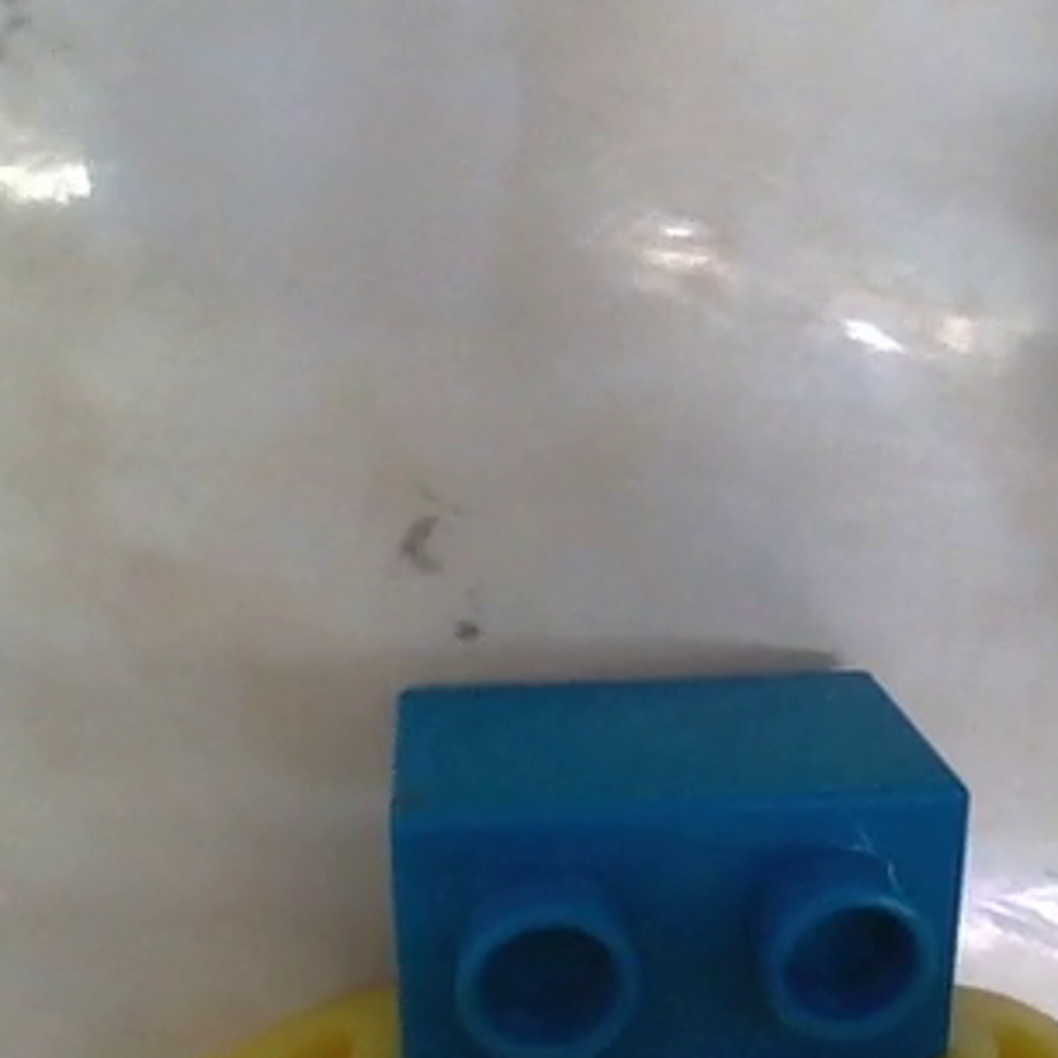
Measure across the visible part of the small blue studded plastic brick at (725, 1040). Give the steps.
Physical size ≈ 3.1 cm
Edge pixels: (404, 1040), (945, 1040)
Apparent size = 945 − 404 = 541 px
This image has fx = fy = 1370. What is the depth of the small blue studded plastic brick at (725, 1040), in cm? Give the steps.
Distance from the camera = focal length × physical size ÷ apparent size = 1370 × 3.1 ÷ 541 = 7.9 cm
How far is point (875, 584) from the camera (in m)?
0.09
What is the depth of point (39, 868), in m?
0.09
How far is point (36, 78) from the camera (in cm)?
7.5
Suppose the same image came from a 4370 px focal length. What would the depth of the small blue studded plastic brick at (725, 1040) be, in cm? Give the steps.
Distance from the camera = focal length × physical size ÷ apparent size = 4370 × 3.1 ÷ 541 = 25.0 cm
